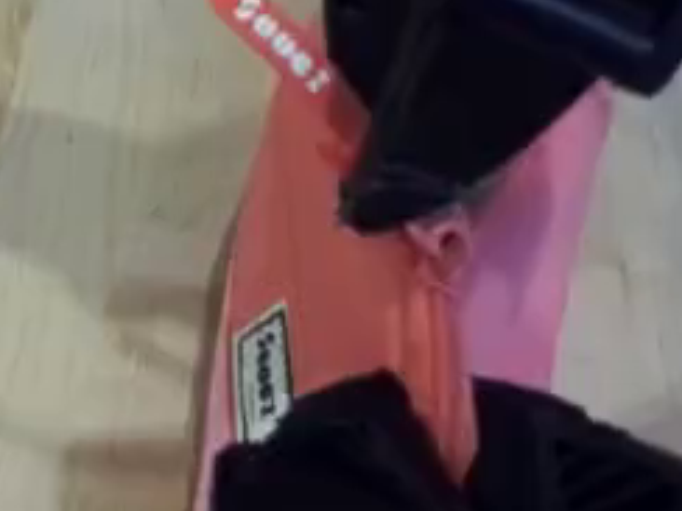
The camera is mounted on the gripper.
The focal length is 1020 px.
3D distance between point (127, 319) and point (79, 163) ... 62 mm.
d(point (661, 417), point (188, 141)) ... 172 mm.
point (127, 319) distance from viewpoint ... 296 mm.
point (79, 163)-to-point (649, 168) depth gap ... 61 mm.
point (661, 417) observed depth ... 322 mm.
true distance point (124, 316) to point (649, 168) ... 201 mm.
